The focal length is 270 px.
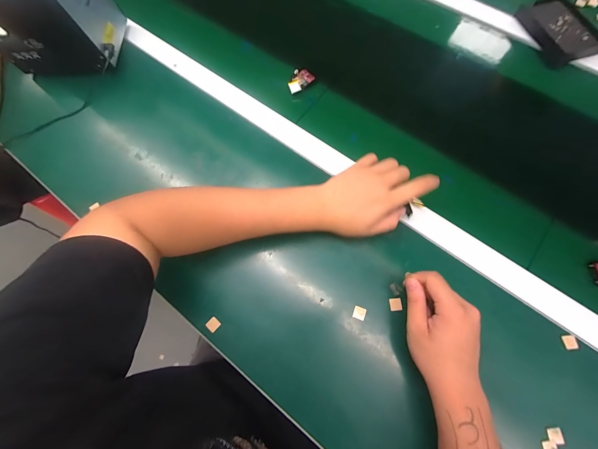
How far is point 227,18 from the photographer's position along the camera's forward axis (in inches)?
40.16

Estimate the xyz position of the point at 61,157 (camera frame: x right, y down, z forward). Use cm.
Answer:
(-41.7, -11.8, 46.9)

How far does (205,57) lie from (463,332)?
899mm

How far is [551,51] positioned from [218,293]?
70.9 centimetres

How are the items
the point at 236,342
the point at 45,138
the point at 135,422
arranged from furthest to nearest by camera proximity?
the point at 45,138
the point at 236,342
the point at 135,422

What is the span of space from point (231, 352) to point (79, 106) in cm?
51.9

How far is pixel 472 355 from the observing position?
0.279 metres

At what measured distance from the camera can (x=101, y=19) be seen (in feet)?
1.514

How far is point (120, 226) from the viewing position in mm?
278

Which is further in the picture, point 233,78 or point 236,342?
point 233,78

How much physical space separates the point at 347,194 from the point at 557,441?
377mm

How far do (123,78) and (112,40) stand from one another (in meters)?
0.061

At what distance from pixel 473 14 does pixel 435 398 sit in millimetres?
673

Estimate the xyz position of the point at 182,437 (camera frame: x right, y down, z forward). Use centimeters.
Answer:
(-8.7, 16.0, 20.1)

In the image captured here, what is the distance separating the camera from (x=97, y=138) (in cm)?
48.5

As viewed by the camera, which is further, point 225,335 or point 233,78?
point 233,78

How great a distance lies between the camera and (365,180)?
1.116 feet

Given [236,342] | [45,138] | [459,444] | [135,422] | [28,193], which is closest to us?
[135,422]

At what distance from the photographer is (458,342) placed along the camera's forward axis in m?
0.273

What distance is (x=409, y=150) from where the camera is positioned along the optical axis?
19.53 inches

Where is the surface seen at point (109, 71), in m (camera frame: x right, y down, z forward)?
(-0.348, -0.282, 0.490)

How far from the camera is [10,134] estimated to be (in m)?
0.476

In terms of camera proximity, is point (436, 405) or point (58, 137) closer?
point (436, 405)
